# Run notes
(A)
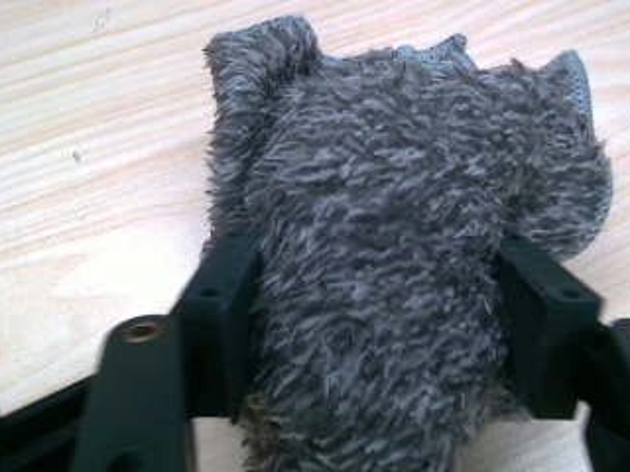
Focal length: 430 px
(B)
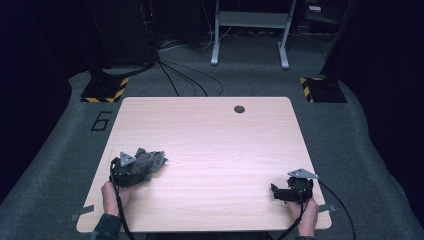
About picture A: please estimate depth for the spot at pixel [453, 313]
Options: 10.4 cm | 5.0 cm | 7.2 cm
7.2 cm
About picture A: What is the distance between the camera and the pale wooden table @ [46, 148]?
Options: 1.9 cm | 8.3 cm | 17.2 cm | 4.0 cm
17.2 cm
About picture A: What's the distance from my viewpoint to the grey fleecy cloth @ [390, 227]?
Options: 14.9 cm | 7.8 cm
7.8 cm
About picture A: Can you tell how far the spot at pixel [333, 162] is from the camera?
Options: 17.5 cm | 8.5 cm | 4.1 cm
8.5 cm
